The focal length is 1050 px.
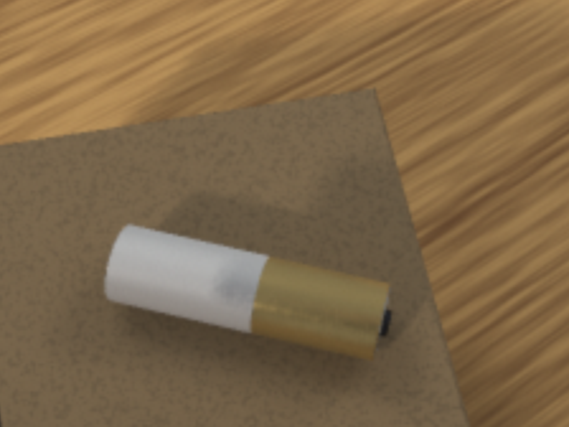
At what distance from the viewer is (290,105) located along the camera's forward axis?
222 mm

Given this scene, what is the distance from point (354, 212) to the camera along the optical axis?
0.210 metres

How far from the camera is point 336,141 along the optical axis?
21.8 cm

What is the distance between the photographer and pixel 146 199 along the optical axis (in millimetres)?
212

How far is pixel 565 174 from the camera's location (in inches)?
11.92

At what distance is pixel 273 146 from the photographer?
21.8cm

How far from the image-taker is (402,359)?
0.640 ft

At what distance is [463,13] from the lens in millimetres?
332
